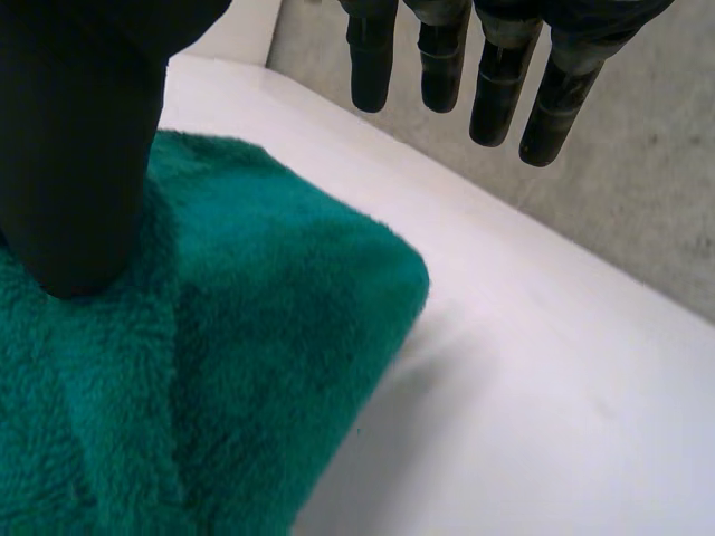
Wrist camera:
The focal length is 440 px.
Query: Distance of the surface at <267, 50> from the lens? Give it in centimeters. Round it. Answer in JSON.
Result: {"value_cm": 85}
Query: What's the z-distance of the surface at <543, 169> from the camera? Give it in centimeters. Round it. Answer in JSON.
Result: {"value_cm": 60}
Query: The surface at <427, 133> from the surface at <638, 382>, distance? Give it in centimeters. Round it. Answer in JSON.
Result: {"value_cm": 48}
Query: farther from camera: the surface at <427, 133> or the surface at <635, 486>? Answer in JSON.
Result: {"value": "surface at <427, 133>"}
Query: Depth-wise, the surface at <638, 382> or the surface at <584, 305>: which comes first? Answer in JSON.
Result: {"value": "surface at <638, 382>"}
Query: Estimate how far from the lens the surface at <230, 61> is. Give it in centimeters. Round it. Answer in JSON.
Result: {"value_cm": 79}
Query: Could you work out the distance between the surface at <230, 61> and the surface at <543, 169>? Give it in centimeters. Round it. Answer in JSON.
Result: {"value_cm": 57}
